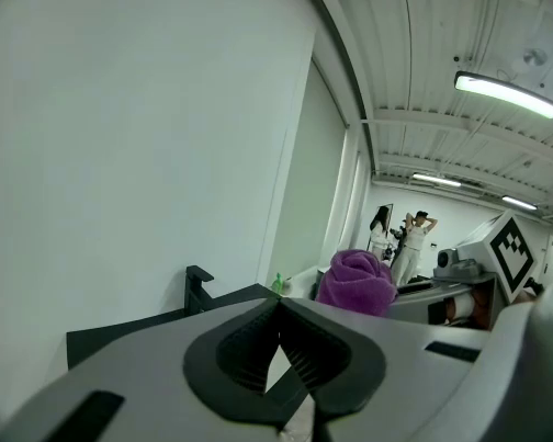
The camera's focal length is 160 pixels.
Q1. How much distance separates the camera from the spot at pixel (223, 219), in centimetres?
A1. around 59.8 cm

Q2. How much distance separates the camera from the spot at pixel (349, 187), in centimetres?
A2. around 228.3 cm

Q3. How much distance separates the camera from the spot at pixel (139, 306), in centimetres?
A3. around 37.9 cm

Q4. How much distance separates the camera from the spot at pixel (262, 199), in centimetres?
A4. around 75.6 cm

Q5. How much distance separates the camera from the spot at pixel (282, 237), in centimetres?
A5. around 136.9 cm

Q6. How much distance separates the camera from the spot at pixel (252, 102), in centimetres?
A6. around 57.4 cm

